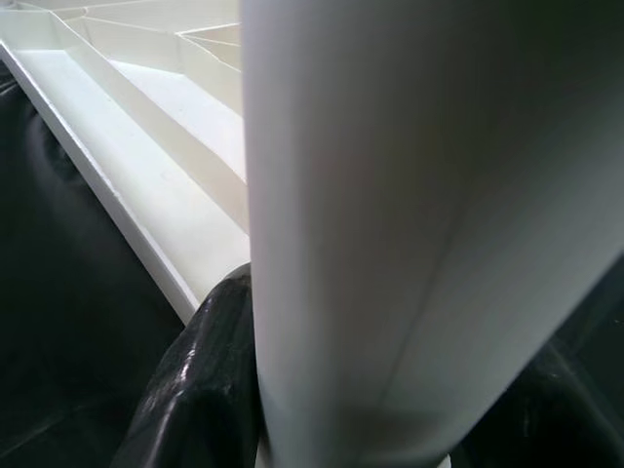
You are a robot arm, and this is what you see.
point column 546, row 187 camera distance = 0.049 m
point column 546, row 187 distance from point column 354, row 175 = 0.024 m
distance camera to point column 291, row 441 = 0.063 m
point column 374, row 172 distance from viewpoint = 0.049 m
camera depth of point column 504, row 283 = 0.057 m
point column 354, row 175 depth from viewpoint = 0.050 m
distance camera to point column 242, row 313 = 0.065 m
